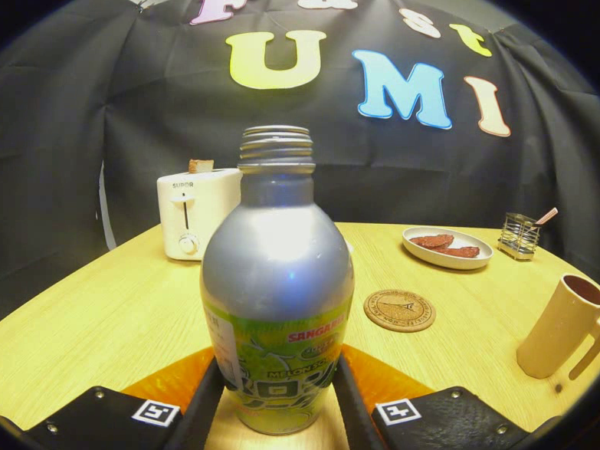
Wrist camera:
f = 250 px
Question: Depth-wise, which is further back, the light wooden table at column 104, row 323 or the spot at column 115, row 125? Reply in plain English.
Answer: The spot at column 115, row 125 is further.

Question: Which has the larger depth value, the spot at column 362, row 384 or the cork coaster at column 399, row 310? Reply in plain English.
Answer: It's the cork coaster at column 399, row 310.

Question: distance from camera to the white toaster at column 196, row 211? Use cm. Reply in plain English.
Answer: 36.5 cm.

